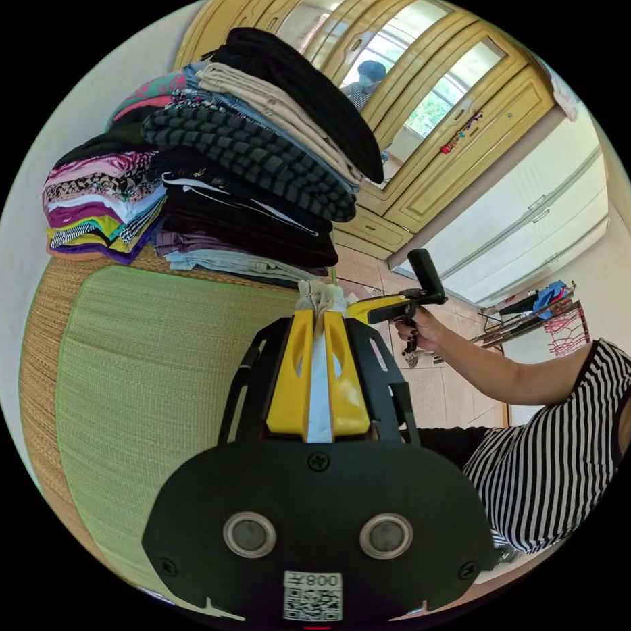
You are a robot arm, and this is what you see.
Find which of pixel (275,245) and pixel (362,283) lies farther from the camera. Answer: pixel (362,283)
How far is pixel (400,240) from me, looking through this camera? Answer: 1.437 metres
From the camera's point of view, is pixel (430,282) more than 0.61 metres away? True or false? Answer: false
